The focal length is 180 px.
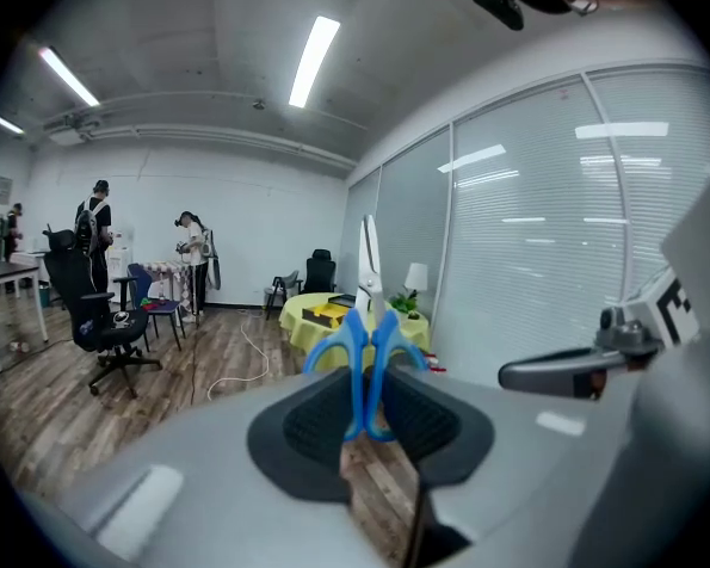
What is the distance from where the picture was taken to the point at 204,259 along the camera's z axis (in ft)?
6.36

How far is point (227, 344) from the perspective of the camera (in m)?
1.71

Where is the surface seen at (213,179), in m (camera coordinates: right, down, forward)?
(-2.375, -1.712, 2.278)

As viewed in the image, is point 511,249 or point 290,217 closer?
point 511,249

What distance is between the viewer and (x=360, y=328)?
0.11 metres

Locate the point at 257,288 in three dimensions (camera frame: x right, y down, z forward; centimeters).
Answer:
(-169.0, 8.0, 290.0)

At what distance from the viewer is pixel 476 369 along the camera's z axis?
94.8 cm

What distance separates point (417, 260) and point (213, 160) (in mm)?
3562

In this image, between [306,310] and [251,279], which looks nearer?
[306,310]

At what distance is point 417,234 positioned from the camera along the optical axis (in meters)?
1.50

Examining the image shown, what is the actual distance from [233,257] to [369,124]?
320.9cm

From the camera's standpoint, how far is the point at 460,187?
109.9 centimetres

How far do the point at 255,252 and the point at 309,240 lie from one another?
954 millimetres

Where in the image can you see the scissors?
(360, 352)

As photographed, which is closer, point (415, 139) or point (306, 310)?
point (306, 310)

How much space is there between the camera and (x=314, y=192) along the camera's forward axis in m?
3.03

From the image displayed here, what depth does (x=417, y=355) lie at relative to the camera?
0.351 feet

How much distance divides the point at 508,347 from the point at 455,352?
378 millimetres
